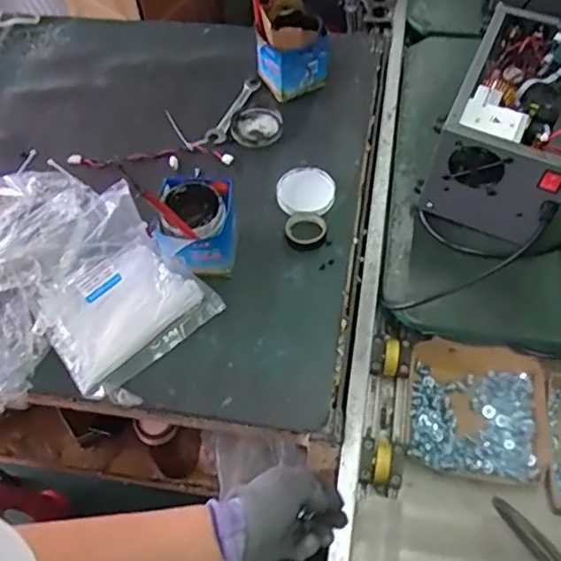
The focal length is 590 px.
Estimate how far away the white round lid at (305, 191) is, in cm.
89.4
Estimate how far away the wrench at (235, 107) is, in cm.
100.6
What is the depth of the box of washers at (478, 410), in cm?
77.4
